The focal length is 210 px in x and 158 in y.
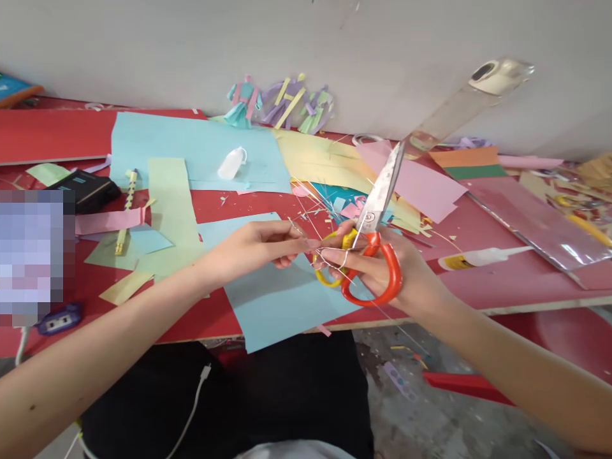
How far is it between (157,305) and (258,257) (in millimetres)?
100

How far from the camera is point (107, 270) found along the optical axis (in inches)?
7.22

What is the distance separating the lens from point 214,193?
1.004 ft

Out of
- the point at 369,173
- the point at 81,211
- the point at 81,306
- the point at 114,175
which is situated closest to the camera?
the point at 81,306

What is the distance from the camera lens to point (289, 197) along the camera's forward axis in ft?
1.194

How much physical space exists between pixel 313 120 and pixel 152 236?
0.485 meters

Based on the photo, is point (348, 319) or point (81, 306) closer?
point (81, 306)

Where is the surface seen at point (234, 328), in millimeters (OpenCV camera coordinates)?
(-77, 142, 209)

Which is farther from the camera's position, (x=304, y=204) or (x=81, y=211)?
(x=304, y=204)

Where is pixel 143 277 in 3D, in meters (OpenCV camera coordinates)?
(-0.185, 0.073, 0.196)

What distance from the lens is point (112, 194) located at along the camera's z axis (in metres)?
0.219

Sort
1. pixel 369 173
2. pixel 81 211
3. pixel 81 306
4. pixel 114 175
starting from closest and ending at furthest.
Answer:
pixel 81 306, pixel 81 211, pixel 114 175, pixel 369 173

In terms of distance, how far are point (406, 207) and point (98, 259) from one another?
0.522 m

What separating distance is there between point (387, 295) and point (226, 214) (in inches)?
9.14

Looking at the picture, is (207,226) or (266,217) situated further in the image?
(266,217)

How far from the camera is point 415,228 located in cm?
44.2

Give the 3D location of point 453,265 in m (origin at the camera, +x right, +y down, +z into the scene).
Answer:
(0.215, 0.073, 0.390)

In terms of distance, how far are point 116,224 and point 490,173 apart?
36.63 inches

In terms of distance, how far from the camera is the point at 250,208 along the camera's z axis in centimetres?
31.6

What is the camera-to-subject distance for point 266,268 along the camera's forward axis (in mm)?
266

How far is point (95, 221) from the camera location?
0.650 ft

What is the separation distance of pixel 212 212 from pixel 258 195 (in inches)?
3.55

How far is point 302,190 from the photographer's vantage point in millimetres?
387
